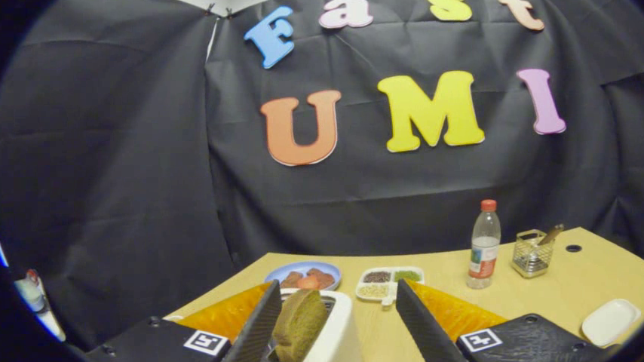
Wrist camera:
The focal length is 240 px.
1. which of the surface at (148,199) and the surface at (302,249) does the camera see from farther away
The surface at (302,249).
2. which of the surface at (526,303) and the blue plate near (303,269) does the camera see from farther away
The blue plate near (303,269).
3. Compute the depth of the surface at (393,167) in camera coordinates.
Approximately 827 millimeters.
4. In this image, is the surface at (525,61) over 340 millimeters away from the camera? (yes/no)
Yes.
